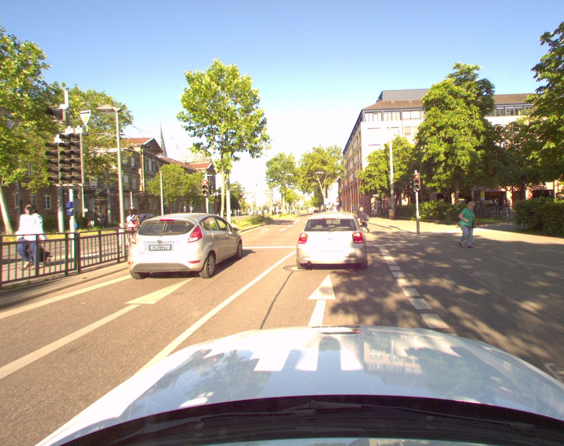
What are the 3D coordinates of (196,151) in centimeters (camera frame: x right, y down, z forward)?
(-583, -498, 2253)

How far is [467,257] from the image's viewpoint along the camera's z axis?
795cm

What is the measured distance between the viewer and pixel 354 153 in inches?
2731

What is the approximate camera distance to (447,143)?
24054mm

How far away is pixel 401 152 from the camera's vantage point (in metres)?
36.5

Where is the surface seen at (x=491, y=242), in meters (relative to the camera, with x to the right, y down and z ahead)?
(7.93, 0.74, 10.39)

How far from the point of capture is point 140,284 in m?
6.88

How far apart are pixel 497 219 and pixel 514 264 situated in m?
15.3

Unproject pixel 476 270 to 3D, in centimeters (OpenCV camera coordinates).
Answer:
(449, 110, 641)

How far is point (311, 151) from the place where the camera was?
7735cm

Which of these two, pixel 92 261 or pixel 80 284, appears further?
pixel 92 261

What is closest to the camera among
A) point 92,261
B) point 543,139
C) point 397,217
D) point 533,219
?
point 92,261

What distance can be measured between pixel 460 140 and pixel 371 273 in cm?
1784

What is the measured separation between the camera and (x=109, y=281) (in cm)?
728

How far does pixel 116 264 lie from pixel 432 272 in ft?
27.4

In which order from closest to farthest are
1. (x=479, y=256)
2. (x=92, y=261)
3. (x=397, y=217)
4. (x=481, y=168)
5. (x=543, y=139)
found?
(x=479, y=256)
(x=92, y=261)
(x=543, y=139)
(x=481, y=168)
(x=397, y=217)

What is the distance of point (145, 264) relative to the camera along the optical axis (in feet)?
22.3

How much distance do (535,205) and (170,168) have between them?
7021cm

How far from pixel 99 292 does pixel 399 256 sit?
7.30 metres

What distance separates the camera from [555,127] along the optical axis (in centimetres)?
1059

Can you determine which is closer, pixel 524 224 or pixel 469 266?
pixel 469 266

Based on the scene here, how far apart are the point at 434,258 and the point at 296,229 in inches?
605

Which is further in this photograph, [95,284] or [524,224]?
[524,224]
